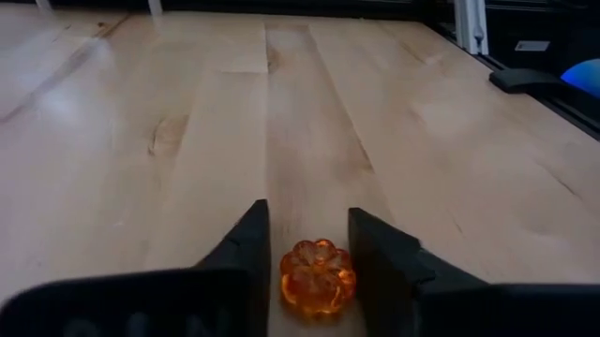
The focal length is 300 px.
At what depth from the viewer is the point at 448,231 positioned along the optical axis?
0.121m

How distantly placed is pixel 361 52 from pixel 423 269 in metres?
0.243

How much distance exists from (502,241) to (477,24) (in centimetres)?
27.4

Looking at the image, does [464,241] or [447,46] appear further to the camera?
[447,46]

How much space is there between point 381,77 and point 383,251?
0.188m

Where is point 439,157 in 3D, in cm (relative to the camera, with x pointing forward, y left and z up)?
(15.9, -7.2, 0.7)

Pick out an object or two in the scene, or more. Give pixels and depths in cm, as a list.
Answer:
- bare worktop (309, 111): 18.3 cm
- orange pumpkin trinket (319, 277): 9.4 cm

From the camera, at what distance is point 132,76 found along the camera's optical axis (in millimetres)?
202

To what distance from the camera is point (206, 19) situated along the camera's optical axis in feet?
1.028

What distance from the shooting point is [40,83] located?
0.186 meters

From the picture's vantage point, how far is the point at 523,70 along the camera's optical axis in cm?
25.0

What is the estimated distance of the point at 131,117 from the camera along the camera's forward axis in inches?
6.50

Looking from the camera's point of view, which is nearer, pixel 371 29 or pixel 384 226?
pixel 384 226

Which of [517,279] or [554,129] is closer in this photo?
[517,279]

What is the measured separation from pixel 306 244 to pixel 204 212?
4.3cm

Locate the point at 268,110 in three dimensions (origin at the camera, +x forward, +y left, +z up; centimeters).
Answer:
(18.0, 2.0, 3.6)

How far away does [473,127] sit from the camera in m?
0.185

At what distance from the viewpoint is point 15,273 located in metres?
0.095
